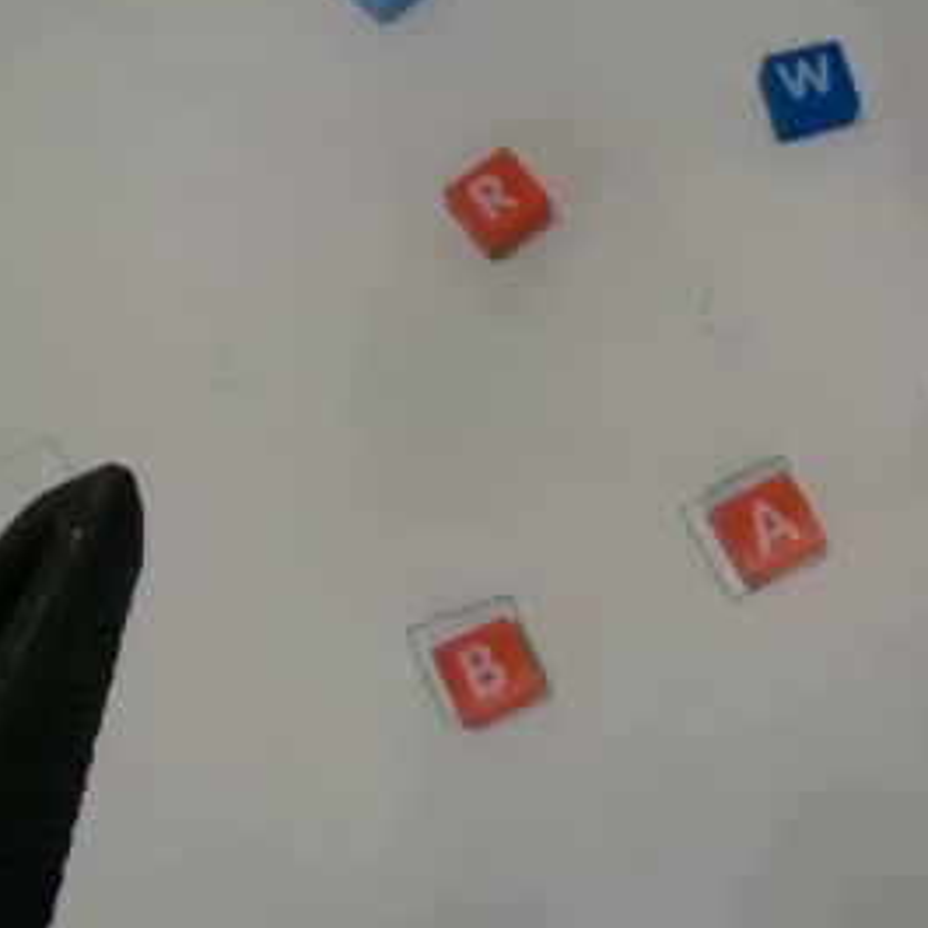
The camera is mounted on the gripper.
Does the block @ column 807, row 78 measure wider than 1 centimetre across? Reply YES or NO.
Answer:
YES.
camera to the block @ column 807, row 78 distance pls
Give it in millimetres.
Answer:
Roughly 429 millimetres from the viewpoint.
